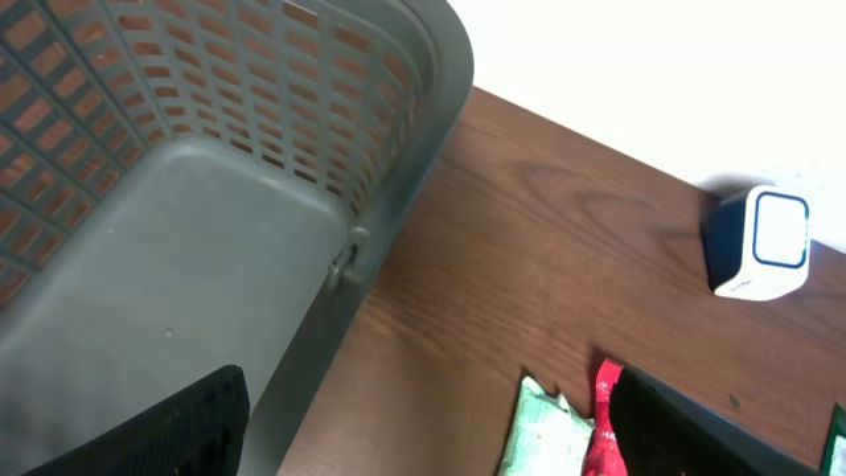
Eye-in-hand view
how far from the grey basket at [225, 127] are the gripper tips right now
Reply in plain English. Distance from the fingertips to the grey basket: 0.417 meters.
